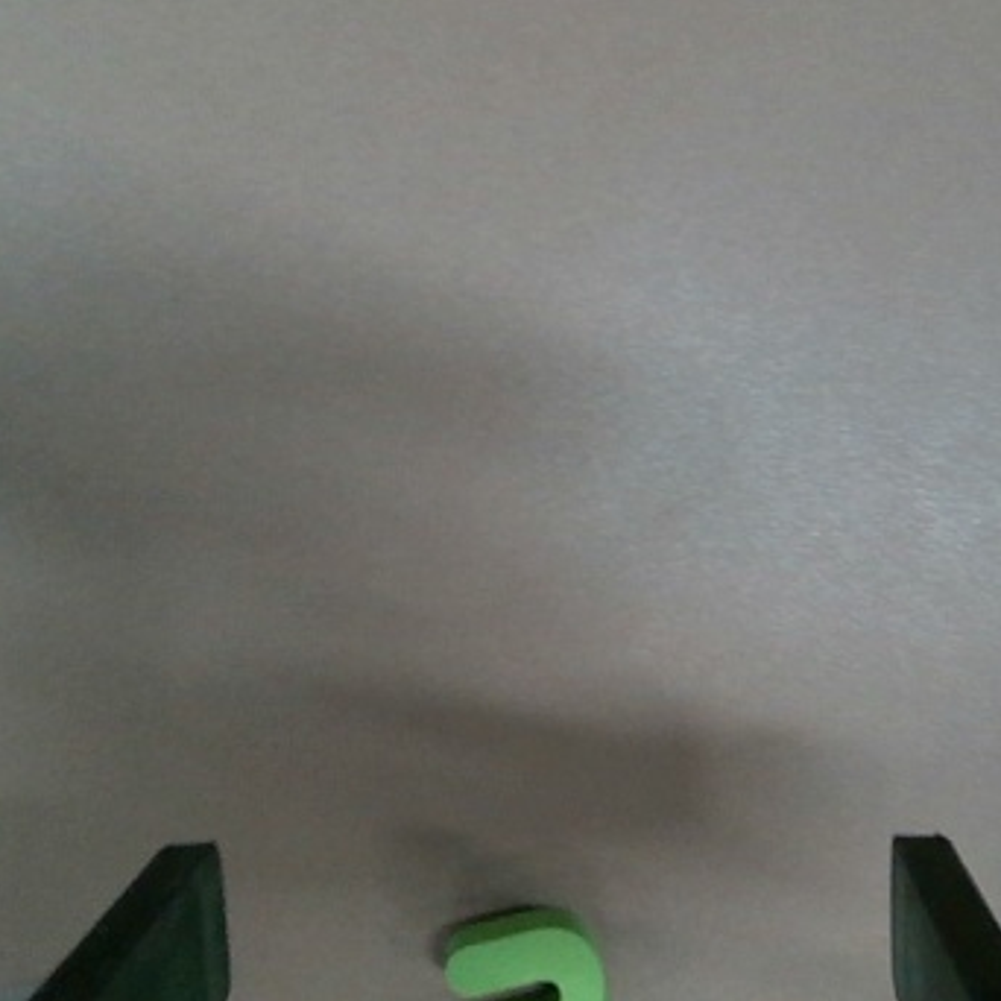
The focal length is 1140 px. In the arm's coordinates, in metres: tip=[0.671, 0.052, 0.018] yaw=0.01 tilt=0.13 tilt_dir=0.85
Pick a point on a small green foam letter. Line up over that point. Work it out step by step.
Small green foam letter: at (534, 955)
Going straight down, the gripper lands at: (556, 807)
Offset right in the image: about -0.004 m
Offset up in the image: about -0.022 m
Image right, in the arm's axes = (cos(yaw), sin(yaw)) = (cos(0.01), sin(0.01)) = (1.000, 0.010)
Image up, in the arm's axes = (-sin(yaw), cos(yaw)) = (-0.010, 1.000)
Move = offset right * image right + offset up * image up = -0.004 * (1.000, 0.010) + (-0.022) * (-0.010, 1.000) = (-0.004, -0.022) m
New position = tip + move = (0.671, 0.052) + (-0.004, -0.022) = (0.667, 0.030) m
Length of the move = sqrt((-0.004)^2 + (-0.022)^2) = 0.022 m
Lined up to begin with (within 0.02 m)? 0.022 >= 0.02, so no
